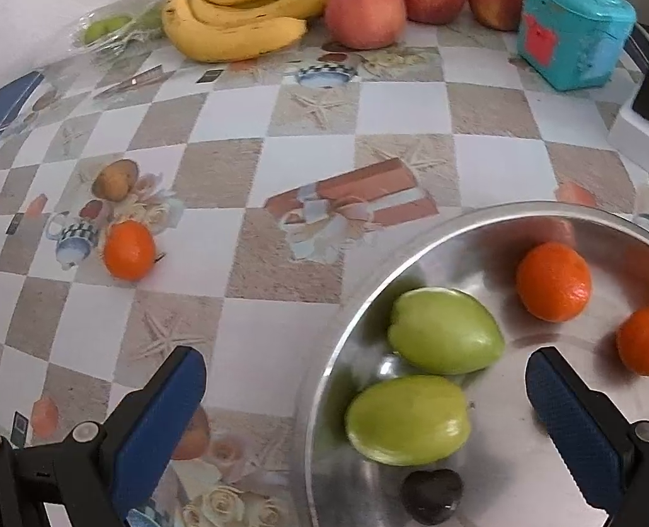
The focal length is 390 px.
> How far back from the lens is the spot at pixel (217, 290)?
217 mm
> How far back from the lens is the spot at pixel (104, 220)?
261 mm
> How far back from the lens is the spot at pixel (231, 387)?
189 mm
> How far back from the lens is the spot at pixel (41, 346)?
219 mm
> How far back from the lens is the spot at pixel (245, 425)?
178 mm
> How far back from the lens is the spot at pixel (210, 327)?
207 mm
